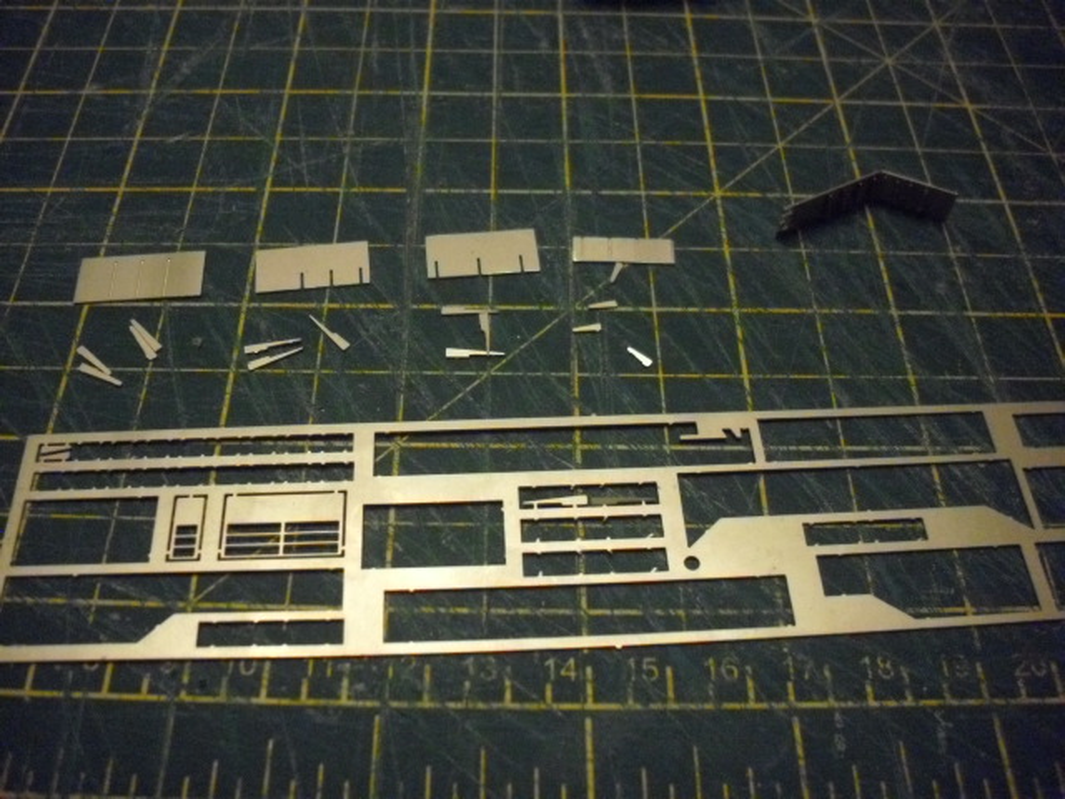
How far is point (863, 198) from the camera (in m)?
0.189
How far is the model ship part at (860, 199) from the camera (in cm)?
19.2
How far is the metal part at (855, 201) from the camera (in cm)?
19.2
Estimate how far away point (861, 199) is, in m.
0.189
